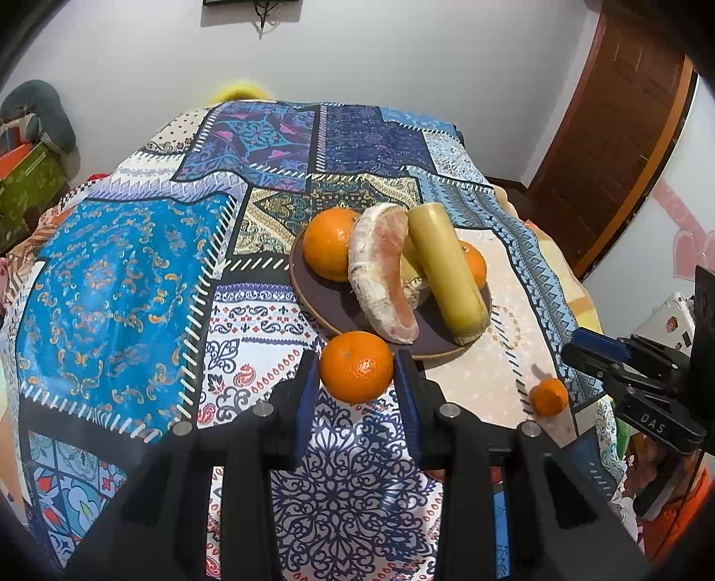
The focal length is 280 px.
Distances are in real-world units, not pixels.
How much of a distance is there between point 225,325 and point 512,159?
7.277 feet

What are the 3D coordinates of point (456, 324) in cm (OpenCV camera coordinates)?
(7.3, 2.6, 19.3)

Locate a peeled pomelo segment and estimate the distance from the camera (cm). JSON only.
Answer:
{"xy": [380, 272], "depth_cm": 18.6}

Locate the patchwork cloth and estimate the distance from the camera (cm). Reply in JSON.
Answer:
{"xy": [125, 277], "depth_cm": 17.4}

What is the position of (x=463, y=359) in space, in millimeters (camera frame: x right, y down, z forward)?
(90, 61, 218)

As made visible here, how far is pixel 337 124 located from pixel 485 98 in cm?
138.0

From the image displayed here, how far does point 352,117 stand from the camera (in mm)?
477

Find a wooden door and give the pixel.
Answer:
(612, 134)

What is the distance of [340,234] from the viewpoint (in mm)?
211

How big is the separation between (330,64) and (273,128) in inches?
34.80

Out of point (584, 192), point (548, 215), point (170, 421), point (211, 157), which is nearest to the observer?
point (170, 421)

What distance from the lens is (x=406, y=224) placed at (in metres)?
0.21

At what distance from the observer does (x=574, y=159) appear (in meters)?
1.36

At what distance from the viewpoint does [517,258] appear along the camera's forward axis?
0.33 meters

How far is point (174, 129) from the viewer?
0.32 meters

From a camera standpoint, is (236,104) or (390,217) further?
(236,104)

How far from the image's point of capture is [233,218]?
268mm

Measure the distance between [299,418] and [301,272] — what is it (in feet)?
0.53

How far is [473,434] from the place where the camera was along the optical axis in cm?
6.5

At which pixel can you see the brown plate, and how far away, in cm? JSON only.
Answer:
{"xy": [313, 290], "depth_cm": 22.0}

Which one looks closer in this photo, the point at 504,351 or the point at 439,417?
the point at 439,417
